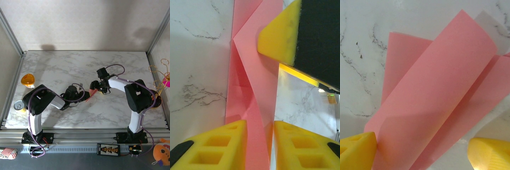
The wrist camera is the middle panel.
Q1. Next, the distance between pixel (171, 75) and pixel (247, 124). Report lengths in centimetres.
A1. Just about 6 centimetres.

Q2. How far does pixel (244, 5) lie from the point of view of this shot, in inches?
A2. Around 5 inches.

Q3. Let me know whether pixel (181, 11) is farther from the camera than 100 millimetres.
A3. no

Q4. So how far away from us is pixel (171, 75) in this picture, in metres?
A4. That's 0.07 metres.

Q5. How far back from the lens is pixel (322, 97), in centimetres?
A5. Close to 37 centimetres.

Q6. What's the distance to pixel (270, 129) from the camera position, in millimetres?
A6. Roughly 102 millimetres.

